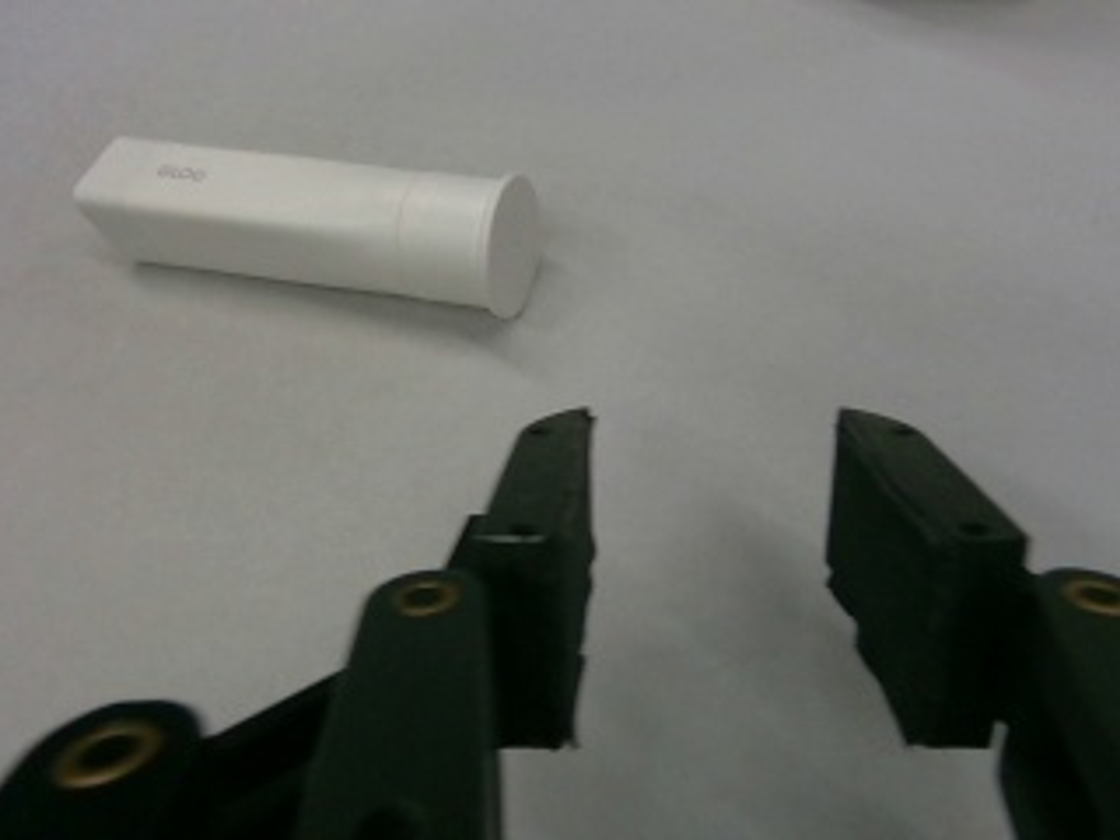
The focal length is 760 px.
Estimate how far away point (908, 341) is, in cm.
14.4
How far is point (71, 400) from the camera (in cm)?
14.5
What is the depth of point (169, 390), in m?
0.145
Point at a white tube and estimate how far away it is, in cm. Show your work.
Pixel: (313, 222)
Opposite edges: (77, 203), (540, 249)
Apparent size = √((540 - 77)² + (249 - 203)²) = 465 px
Real size ≈ 9.3 cm
Distance = focal length · real size / apparent size = 760 · 9.3 / 465 = 15.2 cm
